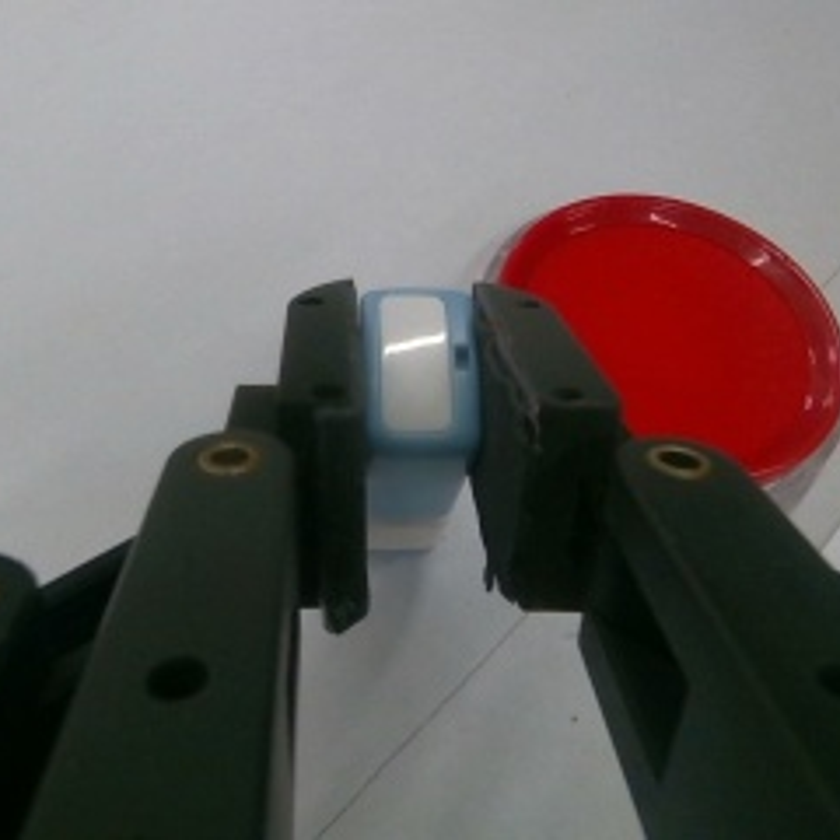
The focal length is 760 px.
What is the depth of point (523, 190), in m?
0.20
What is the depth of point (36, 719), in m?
0.06
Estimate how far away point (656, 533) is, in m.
0.07
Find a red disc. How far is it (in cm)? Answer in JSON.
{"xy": [691, 306], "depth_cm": 16.6}
